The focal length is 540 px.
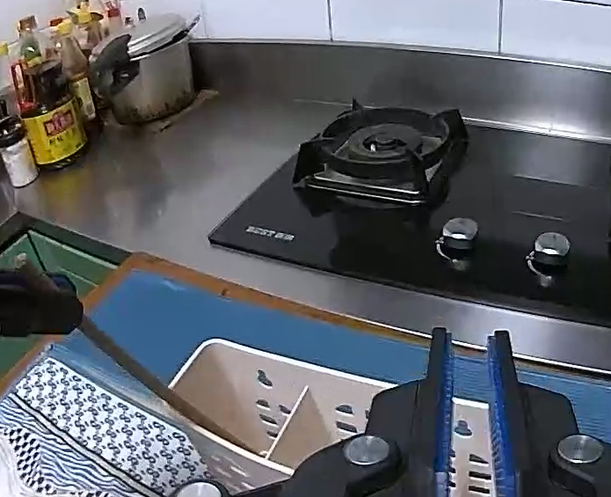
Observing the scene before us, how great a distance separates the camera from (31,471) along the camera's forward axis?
0.427 metres

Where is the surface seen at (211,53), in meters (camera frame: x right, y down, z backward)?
(-0.222, -0.412, -1.122)

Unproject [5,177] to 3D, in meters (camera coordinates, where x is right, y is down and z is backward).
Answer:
(-0.650, -0.131, -1.017)

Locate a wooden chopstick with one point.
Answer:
(139, 369)

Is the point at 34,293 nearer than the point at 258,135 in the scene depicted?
Yes

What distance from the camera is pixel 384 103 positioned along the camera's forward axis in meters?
0.971

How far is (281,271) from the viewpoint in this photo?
642 mm

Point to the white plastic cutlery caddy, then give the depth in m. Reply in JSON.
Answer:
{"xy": [240, 387], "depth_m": 0.340}

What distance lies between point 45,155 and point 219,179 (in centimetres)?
40.4

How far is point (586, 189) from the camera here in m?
0.674

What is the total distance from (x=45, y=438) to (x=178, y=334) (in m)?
0.183

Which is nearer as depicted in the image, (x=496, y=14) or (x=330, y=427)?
(x=330, y=427)

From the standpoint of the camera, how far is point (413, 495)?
0.074 metres

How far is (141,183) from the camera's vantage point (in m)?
0.884

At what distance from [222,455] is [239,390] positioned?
0.203 feet

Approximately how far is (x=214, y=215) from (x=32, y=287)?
22.80 inches

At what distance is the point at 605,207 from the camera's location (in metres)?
0.634

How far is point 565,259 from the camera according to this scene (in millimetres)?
546

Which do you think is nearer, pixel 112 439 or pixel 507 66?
pixel 112 439
